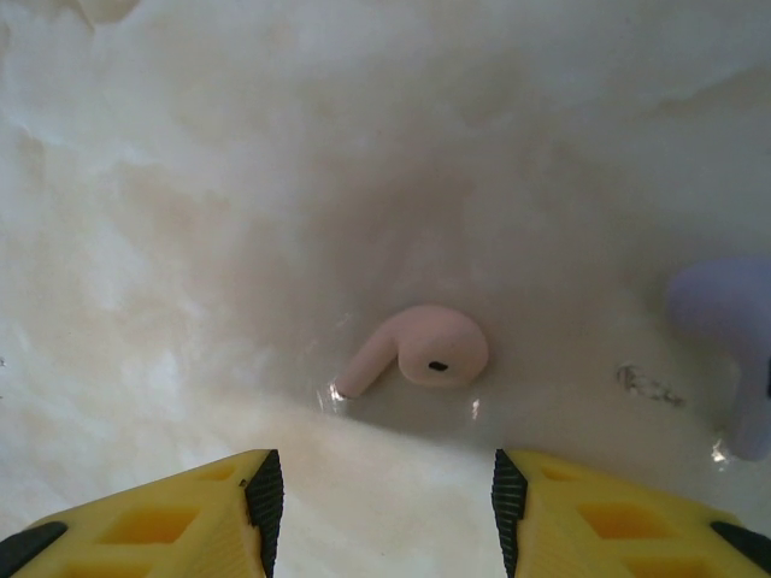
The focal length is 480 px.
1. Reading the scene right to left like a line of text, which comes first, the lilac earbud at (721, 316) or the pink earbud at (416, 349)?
the lilac earbud
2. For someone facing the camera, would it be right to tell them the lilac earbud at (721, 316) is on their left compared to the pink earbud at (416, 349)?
yes
